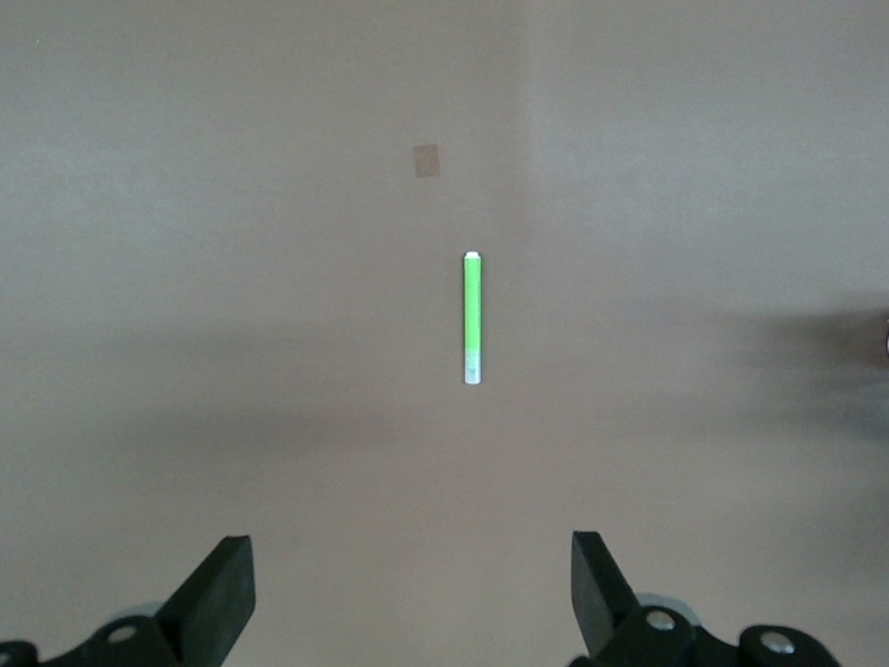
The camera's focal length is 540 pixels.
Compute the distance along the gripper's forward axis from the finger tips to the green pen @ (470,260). approximately 37.6 centimetres
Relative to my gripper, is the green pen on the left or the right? right
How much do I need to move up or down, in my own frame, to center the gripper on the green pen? 10.7 centimetres up
